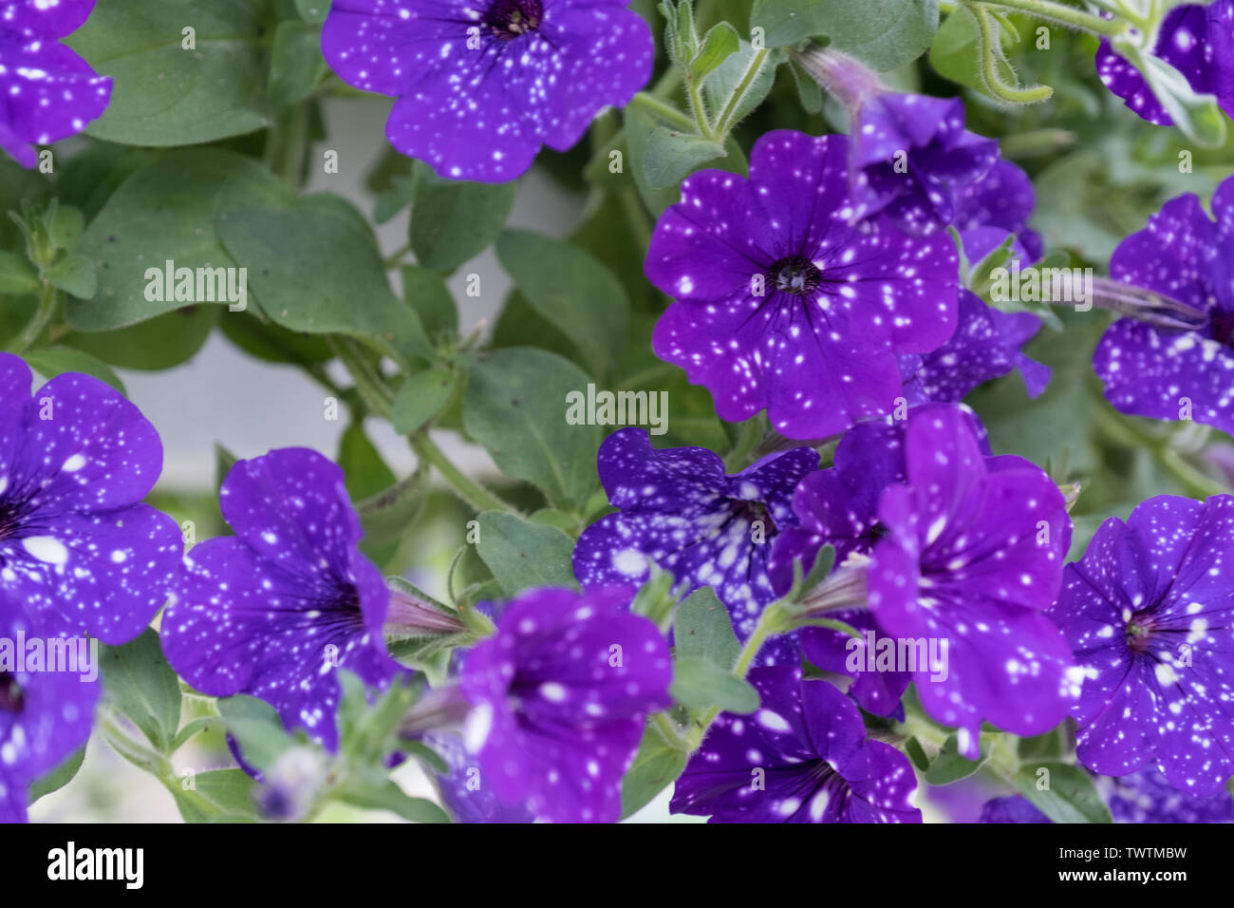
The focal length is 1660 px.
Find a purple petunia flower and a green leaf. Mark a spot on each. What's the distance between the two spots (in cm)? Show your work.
Purple petunia flower: pixel (948, 567), depth ≈ 29.6 cm
Green leaf: pixel (164, 233), depth ≈ 35.3 cm
Offset in the image plane ≈ 16.9 cm
Depth offset = 35.3 - 29.6 = 5.7 cm
Distance = √(offset in the image plane² + depth offset²) = √(16.9² + 5.7²) = 17.8 cm
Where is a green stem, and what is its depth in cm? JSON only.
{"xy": [457, 476], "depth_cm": 36.9}
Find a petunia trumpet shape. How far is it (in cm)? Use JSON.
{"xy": [283, 595], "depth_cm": 31.3}
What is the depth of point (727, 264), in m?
0.32
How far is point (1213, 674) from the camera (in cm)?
33.3
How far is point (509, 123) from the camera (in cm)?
31.9
